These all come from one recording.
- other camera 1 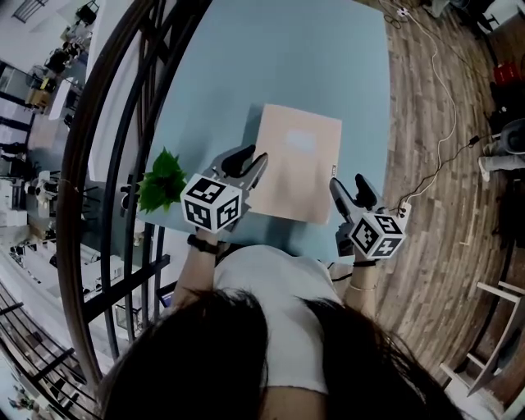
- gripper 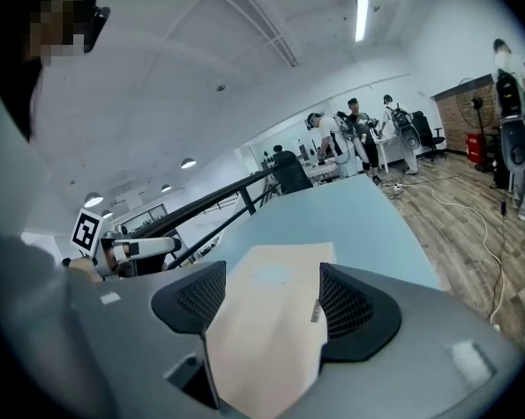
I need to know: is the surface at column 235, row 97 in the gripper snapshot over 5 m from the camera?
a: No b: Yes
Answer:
a: No
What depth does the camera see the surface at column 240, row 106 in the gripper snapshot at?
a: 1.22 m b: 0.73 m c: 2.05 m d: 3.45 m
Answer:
d: 3.45 m
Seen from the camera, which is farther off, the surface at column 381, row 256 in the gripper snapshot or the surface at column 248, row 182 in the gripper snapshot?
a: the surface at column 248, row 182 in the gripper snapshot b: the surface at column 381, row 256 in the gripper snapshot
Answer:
a: the surface at column 248, row 182 in the gripper snapshot
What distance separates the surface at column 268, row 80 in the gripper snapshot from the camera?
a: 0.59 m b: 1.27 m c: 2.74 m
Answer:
c: 2.74 m
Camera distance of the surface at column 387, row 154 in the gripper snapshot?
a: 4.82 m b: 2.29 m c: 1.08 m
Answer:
b: 2.29 m
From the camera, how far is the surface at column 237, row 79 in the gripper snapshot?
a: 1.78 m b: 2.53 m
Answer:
b: 2.53 m
